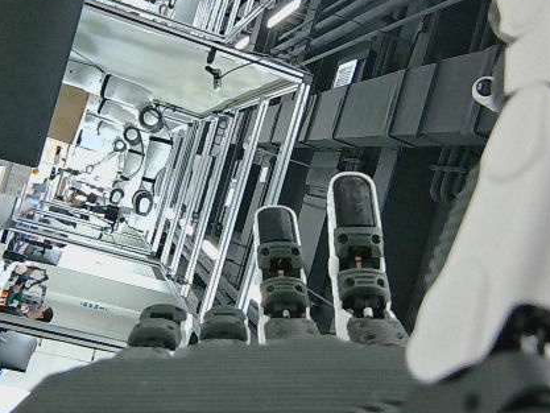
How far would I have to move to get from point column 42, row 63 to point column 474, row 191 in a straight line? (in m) Looks like 0.622 m.
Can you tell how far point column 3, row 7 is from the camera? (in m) About 0.632 m from the camera.
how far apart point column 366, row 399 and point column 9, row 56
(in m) 0.634 m
